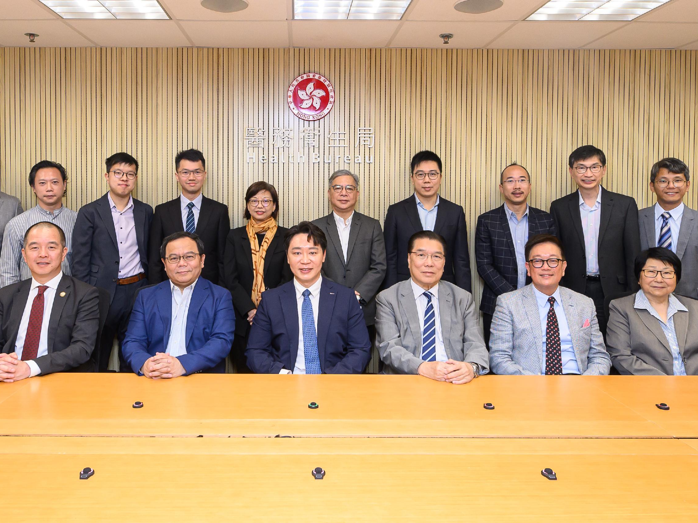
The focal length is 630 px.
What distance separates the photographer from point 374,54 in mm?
5012

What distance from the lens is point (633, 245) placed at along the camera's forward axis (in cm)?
443

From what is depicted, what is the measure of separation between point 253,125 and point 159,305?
2.29m

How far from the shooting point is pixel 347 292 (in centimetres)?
321

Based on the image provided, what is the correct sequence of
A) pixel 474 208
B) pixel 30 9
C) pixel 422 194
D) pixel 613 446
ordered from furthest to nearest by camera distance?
pixel 474 208
pixel 422 194
pixel 30 9
pixel 613 446

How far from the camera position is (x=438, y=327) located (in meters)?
3.17

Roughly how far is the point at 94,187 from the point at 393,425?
3.84 metres

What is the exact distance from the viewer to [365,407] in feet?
6.75

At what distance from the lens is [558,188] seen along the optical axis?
17.4 feet

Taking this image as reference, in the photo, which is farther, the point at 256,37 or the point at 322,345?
the point at 256,37

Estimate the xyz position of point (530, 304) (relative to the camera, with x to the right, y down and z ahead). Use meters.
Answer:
(0.87, 0.21, 3.20)

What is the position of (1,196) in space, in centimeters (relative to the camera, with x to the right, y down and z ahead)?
(-236, -44, 400)

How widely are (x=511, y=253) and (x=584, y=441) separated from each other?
263 cm

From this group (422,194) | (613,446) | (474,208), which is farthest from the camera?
(474,208)

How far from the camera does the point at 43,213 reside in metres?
3.85

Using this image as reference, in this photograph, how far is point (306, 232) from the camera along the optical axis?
10.4ft

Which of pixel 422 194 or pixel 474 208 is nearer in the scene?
pixel 422 194

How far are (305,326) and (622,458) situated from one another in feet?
5.46

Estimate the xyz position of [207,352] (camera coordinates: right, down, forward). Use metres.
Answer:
(-0.66, 0.42, 2.85)

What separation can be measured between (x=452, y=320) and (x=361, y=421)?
4.54 ft

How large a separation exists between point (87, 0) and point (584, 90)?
3808mm

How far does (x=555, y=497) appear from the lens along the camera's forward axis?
1468mm
